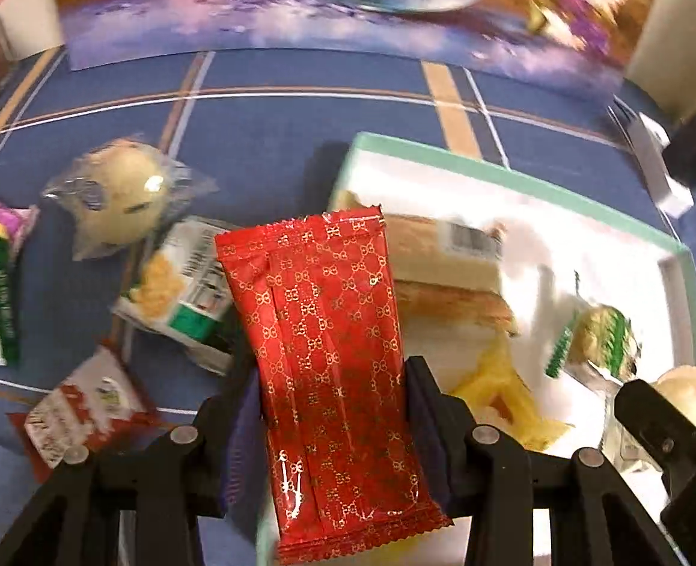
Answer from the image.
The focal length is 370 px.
I want the one farther from the camera, the green-and-white biscuit packet at pixel column 179, row 292 or the red patterned snack packet at pixel column 326, row 388. green-and-white biscuit packet
Which has the larger depth value, the surface at column 381, row 315 or the surface at column 395, row 185? surface at column 395, row 185
Tell me if the red-and-white packet at pixel column 86, row 412 is nearer to the camera than 20 centimetres. Return a boolean. True
